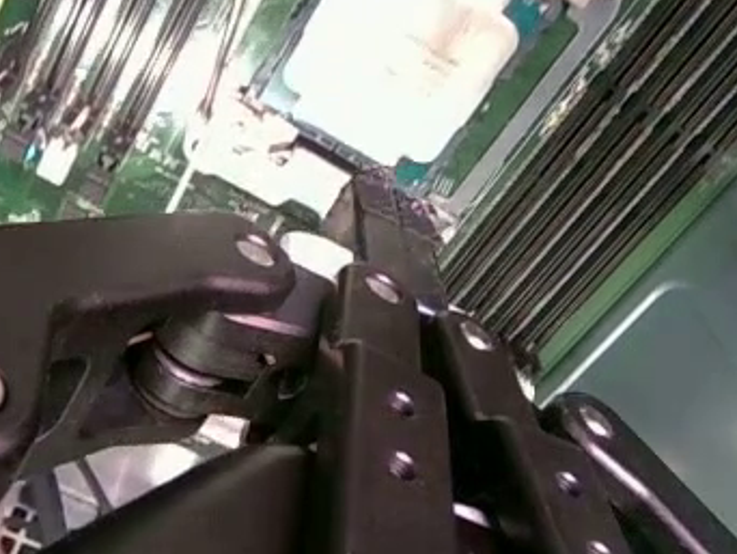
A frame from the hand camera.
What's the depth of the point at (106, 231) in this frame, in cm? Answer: 10.0
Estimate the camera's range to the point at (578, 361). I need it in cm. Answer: 24.6
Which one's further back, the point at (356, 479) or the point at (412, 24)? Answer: point at (412, 24)
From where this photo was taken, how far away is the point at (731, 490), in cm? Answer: 17.9
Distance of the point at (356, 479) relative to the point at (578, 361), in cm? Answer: 17.9
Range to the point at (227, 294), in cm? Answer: 10.4
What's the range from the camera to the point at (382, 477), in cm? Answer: 8.0
